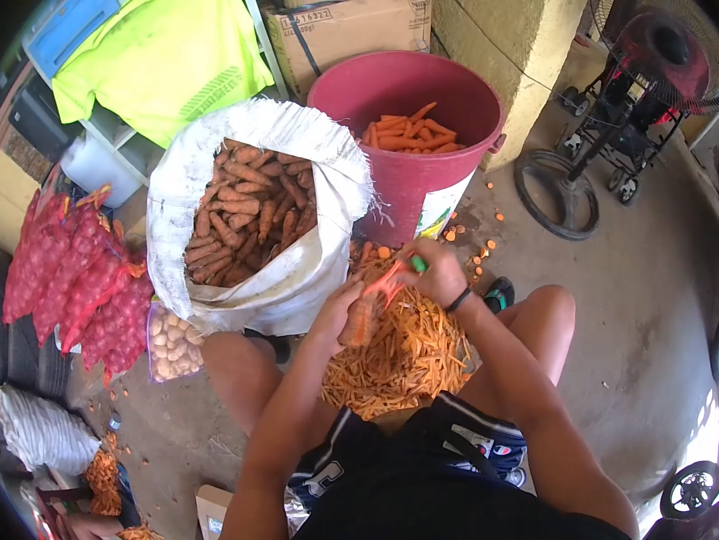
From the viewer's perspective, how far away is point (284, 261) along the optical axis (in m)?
0.515

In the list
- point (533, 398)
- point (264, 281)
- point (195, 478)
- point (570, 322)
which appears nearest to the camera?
point (533, 398)

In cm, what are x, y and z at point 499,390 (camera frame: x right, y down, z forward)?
(21.4, 18.5, 35.8)

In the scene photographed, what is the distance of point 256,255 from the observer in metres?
0.664

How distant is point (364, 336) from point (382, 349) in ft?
0.883

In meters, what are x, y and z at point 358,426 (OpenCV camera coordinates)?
(-0.005, 0.307, 0.485)

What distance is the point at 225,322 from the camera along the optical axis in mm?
574

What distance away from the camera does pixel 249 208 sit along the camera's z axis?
603mm

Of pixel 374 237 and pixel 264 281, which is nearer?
pixel 264 281

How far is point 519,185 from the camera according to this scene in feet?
3.388

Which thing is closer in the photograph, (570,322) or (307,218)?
(570,322)

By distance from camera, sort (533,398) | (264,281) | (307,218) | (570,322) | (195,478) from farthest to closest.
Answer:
1. (195,478)
2. (307,218)
3. (264,281)
4. (570,322)
5. (533,398)

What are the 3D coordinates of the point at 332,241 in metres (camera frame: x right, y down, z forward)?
(-0.049, -0.052, 0.504)

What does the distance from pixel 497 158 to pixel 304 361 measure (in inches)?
42.68

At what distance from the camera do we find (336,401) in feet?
2.704

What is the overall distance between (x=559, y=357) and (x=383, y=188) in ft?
1.612

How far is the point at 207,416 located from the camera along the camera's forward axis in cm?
82.5

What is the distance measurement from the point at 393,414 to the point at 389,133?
0.802 m

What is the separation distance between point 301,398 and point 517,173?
3.914ft

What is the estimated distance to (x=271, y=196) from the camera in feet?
2.256

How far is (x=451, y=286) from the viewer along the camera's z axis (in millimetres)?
406

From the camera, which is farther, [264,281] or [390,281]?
[264,281]

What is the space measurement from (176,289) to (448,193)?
25.18 inches
